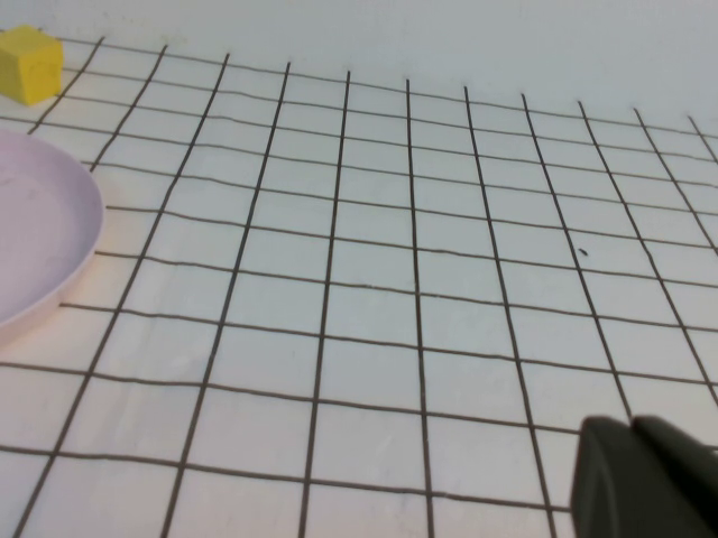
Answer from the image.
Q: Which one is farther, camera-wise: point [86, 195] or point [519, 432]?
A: point [86, 195]
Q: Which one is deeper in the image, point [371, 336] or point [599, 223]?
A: point [599, 223]
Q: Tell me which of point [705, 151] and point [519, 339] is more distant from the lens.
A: point [705, 151]
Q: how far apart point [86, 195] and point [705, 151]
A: 20.0 in
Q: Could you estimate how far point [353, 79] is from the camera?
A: 23.3 in
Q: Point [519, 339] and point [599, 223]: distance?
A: 5.7 in
